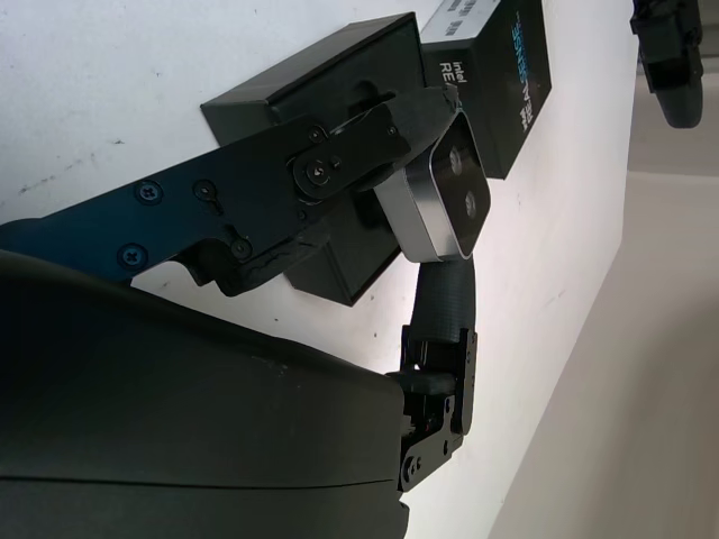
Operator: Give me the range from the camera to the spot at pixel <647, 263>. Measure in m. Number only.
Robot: 0.838
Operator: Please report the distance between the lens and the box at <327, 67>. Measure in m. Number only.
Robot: 0.141
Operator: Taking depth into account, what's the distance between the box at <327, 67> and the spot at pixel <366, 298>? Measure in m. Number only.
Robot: 0.127
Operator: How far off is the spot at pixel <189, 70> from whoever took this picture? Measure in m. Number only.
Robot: 0.138
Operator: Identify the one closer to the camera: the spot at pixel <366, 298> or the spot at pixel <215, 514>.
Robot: spot at pixel <215, 514>
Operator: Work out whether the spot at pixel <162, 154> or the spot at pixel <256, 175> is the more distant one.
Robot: spot at pixel <162, 154>
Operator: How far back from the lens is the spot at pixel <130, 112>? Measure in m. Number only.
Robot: 0.127
